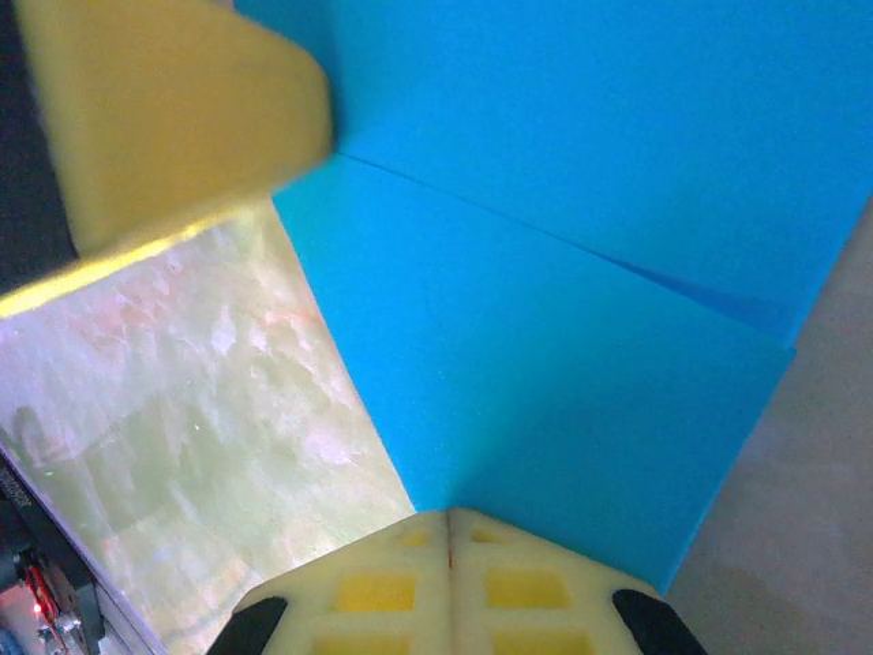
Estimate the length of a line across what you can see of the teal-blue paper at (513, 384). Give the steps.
Actual size ≈ 7.1 cm
Edge pixels: (317, 300), (725, 475)
Size in the image = sqrt((725 - 317)^2 + (475 - 300)^2) = 444 px
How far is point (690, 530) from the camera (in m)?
0.067
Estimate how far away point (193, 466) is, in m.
0.161
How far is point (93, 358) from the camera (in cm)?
19.1
